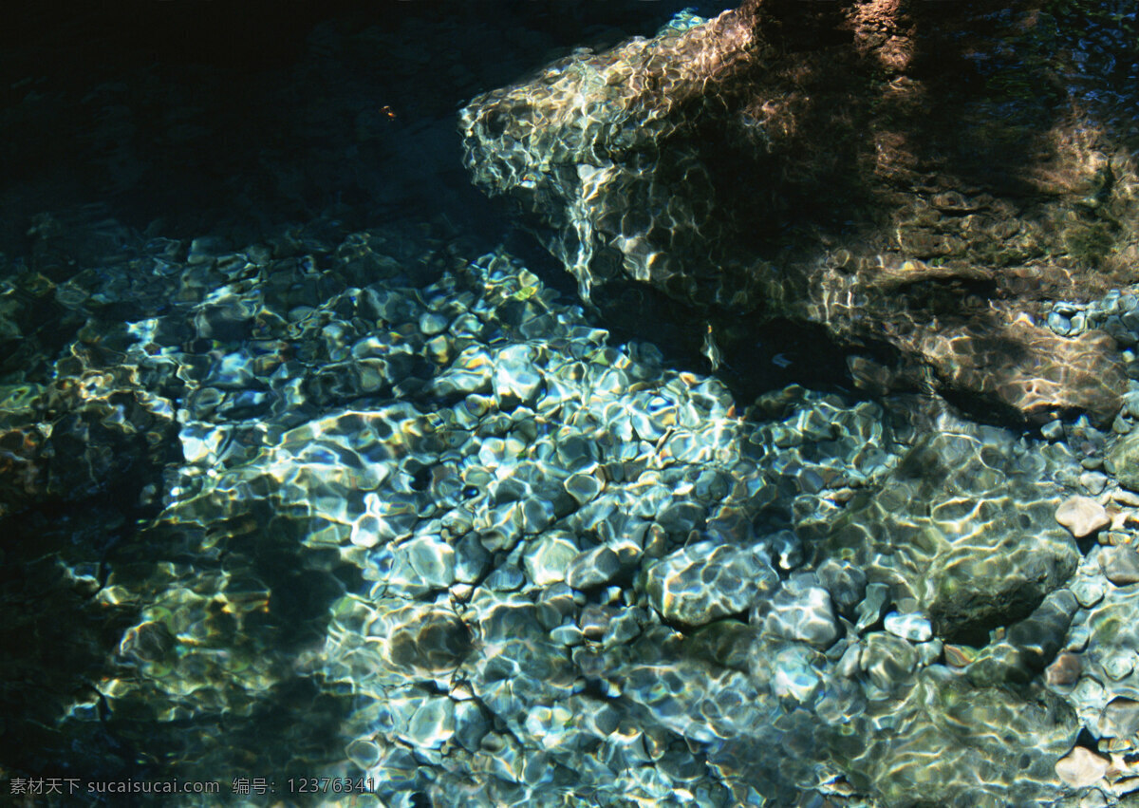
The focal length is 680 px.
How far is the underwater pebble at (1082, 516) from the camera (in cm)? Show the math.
Edge pixels: (1064, 501), (1098, 530)
Real size ≈ 21.9 cm
Size in pixels = sqrt((1098 - 1064)^2 + (530 - 501)^2) = 45 px
Depth = focal length * real size / size in pixels = 680 * 21.9 / 45 = 330.9 cm
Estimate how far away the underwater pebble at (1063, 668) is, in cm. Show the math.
Edge pixels: (1046, 668), (1082, 668)
Real size ≈ 16.2 cm
Size in pixels = 1082 - 1046 = 36 px
Depth = focal length * real size / size in pixels = 680 * 16.2 / 36 = 306.0 cm
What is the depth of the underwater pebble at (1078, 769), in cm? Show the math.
Edge pixels: (1064, 783), (1098, 754)
Real size ≈ 18.7 cm
Size in pixels = sqrt((1098 - 1064)^2 + (783 - 754)^2) = 45 px
Depth = focal length * real size / size in pixels = 680 * 18.7 / 45 = 282.6 cm
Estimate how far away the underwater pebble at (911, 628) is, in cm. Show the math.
Edge pixels: (884, 626), (931, 627)
Real size ≈ 22.8 cm
Size in pixels = sqrt((931 - 884)^2 + (627 - 626)^2) = 47 px
Depth = focal length * real size / size in pixels = 680 * 22.8 / 47 = 329.9 cm
